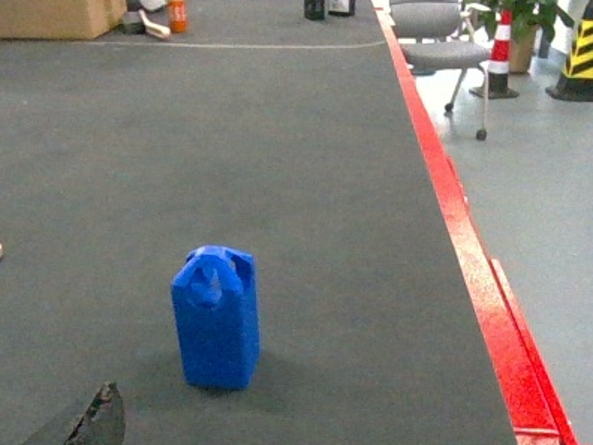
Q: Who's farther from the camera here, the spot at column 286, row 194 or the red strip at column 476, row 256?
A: The spot at column 286, row 194
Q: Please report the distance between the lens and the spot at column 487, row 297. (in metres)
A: 0.502 metres
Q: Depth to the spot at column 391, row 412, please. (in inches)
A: 14.7 inches
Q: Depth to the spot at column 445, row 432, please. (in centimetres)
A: 35.8 centimetres
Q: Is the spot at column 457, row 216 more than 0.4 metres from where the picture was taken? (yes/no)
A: Yes
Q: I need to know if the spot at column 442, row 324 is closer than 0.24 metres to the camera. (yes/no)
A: No
